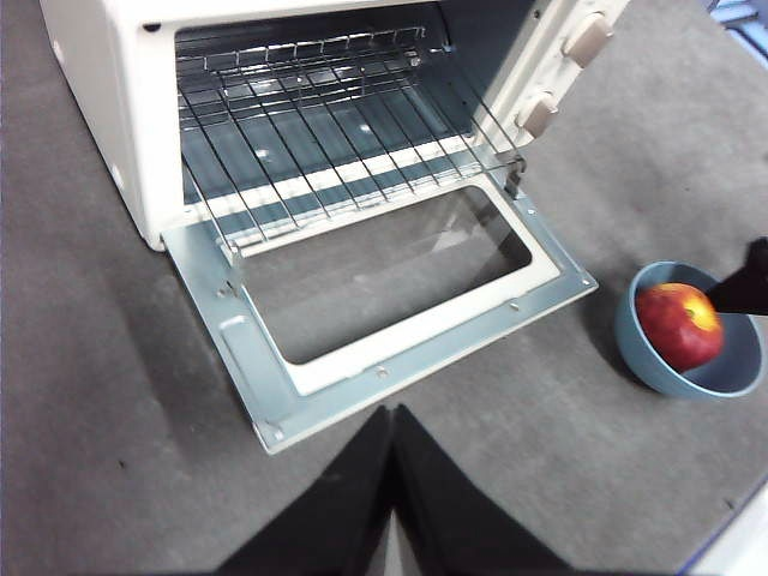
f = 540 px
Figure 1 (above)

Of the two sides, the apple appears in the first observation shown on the right.
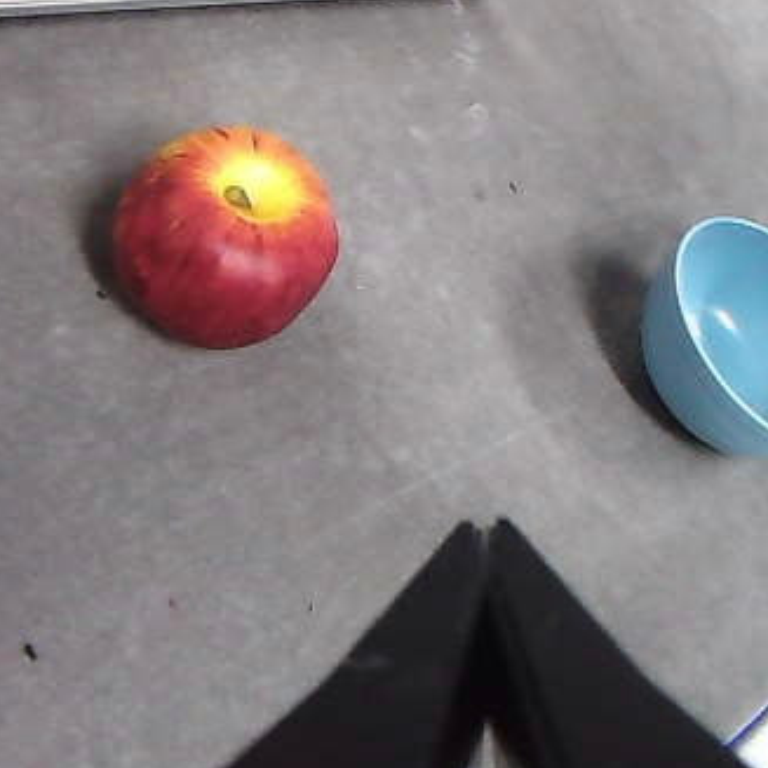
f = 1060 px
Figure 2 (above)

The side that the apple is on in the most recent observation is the left.
